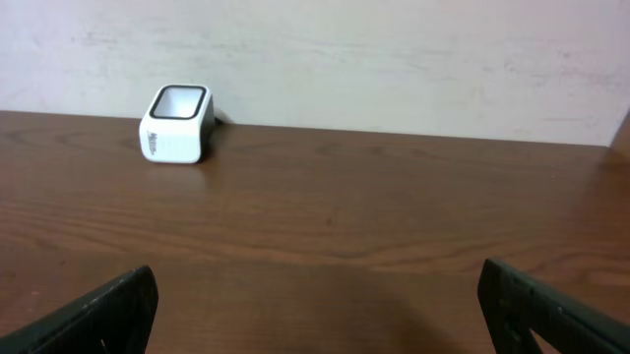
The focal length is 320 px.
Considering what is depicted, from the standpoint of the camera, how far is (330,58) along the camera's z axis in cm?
54.5

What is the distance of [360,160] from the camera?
514 millimetres

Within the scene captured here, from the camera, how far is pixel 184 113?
1.559 feet

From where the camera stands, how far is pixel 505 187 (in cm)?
46.1

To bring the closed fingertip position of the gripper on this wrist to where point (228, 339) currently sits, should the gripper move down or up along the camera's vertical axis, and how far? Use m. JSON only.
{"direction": "down", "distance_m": 0.095}

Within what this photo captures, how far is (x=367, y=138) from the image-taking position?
1.925ft

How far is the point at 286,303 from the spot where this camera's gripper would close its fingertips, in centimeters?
20.3

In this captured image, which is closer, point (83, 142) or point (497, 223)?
point (497, 223)

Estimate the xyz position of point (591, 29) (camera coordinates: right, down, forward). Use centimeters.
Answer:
(44.7, -23.4, 50.7)

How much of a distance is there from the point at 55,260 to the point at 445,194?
1.508ft

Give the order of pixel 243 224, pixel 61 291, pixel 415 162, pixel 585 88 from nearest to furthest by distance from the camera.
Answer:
1. pixel 61 291
2. pixel 243 224
3. pixel 415 162
4. pixel 585 88

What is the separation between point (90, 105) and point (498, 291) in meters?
0.723

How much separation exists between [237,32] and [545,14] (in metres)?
0.493

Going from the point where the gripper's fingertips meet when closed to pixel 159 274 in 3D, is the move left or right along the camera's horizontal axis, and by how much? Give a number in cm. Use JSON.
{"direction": "left", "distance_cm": 14.5}

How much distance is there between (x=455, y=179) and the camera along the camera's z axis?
0.474 metres

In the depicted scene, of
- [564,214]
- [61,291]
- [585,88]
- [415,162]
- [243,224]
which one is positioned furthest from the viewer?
[585,88]

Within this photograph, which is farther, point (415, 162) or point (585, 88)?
point (585, 88)

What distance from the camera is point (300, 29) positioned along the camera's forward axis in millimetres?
521

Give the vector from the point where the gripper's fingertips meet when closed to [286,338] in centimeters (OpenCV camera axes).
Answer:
(-2.0, 9.5, 15.8)

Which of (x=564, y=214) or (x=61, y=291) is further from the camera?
(x=564, y=214)

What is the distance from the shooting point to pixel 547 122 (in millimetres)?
587

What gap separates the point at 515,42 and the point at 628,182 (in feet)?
0.915

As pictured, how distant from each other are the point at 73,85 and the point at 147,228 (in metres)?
0.409

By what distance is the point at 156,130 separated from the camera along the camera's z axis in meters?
0.446

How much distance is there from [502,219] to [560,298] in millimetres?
378

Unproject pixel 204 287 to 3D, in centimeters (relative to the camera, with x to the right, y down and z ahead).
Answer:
(-9.9, 10.3, 29.2)

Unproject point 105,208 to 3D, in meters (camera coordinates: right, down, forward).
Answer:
(-0.250, 0.040, 0.384)
